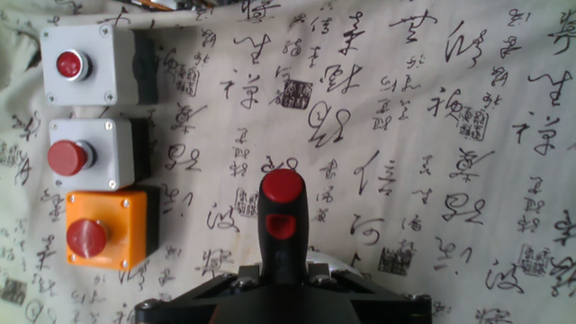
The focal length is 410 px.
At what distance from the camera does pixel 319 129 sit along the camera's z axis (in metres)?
0.43

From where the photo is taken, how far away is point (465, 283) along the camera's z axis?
1.417ft

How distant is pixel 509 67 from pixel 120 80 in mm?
375

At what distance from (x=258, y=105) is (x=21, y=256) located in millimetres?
349

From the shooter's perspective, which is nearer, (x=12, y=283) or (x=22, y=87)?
(x=22, y=87)

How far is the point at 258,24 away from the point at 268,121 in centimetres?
10.2

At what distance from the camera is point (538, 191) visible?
1.348 feet

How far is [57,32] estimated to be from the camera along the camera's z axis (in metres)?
0.38

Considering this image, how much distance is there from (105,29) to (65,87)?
2.66 inches

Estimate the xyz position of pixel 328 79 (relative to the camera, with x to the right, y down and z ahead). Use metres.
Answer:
(0.039, -0.082, 0.424)

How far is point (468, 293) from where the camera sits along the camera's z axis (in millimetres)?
433

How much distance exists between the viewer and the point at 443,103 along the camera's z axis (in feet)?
1.35

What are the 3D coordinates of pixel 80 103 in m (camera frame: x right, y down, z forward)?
(-0.197, -0.052, 0.382)

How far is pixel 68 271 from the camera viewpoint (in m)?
0.50

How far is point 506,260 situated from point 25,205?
1.785 feet

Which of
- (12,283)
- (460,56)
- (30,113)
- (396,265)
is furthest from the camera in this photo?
(12,283)

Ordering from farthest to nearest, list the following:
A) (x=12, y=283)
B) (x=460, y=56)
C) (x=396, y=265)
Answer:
(x=12, y=283)
(x=396, y=265)
(x=460, y=56)

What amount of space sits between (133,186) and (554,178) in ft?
1.44

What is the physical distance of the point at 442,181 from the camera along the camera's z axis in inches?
16.65

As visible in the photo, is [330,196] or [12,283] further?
[12,283]

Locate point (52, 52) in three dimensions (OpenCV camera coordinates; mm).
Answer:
(-219, -97, 376)

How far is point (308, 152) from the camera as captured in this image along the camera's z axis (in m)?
0.44

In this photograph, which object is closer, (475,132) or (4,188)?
(475,132)
